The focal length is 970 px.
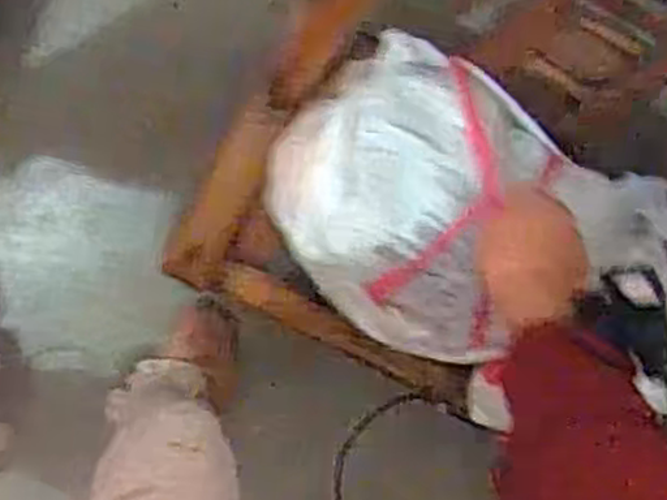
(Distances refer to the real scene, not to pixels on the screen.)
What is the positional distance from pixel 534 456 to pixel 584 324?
2.85 inches

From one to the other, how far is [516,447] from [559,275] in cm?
15.3

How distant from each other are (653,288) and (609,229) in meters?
0.296

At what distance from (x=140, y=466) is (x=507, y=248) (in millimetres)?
293

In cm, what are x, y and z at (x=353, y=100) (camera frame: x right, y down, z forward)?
(1.6, -11.0, 71.9)

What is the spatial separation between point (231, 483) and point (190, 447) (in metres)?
0.040

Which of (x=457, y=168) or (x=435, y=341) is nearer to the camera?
(x=457, y=168)

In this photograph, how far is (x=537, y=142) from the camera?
0.740 metres

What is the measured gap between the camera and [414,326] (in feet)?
2.339

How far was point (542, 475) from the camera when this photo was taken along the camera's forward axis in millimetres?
479

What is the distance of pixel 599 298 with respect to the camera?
497 millimetres

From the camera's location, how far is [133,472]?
0.666 m

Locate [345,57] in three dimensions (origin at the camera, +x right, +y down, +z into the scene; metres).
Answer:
(0.010, -0.148, 0.748)

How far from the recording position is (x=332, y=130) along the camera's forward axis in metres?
0.734

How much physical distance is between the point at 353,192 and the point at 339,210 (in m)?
0.019

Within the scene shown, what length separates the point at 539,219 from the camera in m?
0.605

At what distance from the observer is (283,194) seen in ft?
2.655

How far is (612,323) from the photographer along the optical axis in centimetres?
48.5

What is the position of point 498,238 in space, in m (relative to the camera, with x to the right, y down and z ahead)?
(0.105, -0.007, 0.607)
